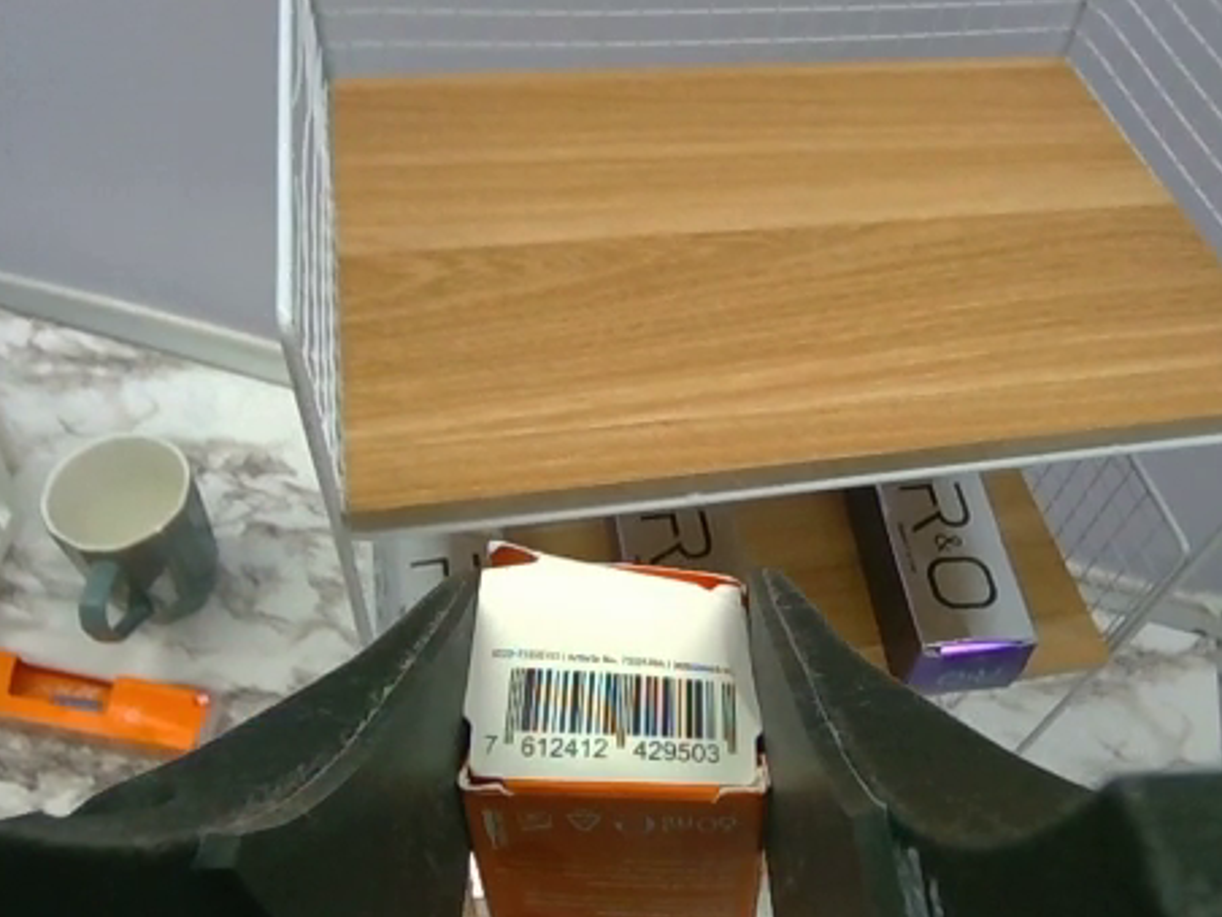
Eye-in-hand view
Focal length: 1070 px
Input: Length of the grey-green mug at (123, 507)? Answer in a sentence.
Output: The true length of the grey-green mug at (123, 507), not its pixel size, is 11.6cm.
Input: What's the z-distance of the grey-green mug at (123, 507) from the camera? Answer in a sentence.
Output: In camera coordinates, the grey-green mug at (123, 507) has a depth of 63.1cm.
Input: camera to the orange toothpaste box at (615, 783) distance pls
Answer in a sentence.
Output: Looking through the camera, the orange toothpaste box at (615, 783) is about 11.6cm away.
